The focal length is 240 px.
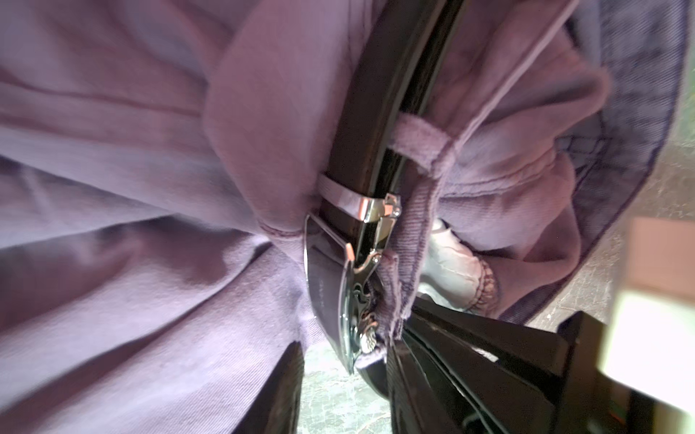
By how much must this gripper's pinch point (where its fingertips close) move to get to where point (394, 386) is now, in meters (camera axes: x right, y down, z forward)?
(0.016, 0.004, -0.013)

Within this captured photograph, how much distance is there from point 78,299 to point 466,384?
0.525 feet

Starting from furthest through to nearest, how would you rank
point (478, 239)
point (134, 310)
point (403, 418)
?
point (478, 239) > point (134, 310) > point (403, 418)

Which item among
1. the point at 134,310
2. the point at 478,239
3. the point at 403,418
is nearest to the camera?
the point at 403,418

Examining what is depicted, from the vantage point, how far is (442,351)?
121 mm

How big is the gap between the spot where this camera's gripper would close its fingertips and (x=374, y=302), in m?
0.023

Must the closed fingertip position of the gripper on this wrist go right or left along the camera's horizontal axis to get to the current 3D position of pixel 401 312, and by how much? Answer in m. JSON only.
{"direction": "right", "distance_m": 0.025}

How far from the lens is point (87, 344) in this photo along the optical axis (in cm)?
9.6

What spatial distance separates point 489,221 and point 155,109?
148 mm

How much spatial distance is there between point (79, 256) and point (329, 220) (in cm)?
9.9

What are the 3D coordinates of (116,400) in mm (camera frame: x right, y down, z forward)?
(-99, 75, 105)

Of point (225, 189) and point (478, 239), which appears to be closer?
point (225, 189)

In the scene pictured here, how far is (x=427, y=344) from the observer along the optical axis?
0.128m

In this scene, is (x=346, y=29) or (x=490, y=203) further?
(x=490, y=203)

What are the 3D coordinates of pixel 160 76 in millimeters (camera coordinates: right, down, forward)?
(-68, -48, 89)

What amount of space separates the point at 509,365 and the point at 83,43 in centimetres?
20.7

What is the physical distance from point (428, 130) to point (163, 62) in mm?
98

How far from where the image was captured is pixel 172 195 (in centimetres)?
9.8

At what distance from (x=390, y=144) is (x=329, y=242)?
0.040 meters

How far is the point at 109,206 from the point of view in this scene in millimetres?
93

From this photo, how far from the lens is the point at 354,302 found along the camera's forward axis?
0.324 feet

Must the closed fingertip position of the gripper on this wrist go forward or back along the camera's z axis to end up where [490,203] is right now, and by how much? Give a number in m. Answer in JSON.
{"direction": "forward", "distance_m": 0.020}

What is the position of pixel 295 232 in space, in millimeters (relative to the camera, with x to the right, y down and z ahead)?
(-22, 7, 106)

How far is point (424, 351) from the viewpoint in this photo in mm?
135

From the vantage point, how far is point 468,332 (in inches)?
5.03

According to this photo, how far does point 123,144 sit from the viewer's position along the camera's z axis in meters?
0.086

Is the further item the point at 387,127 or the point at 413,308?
the point at 413,308
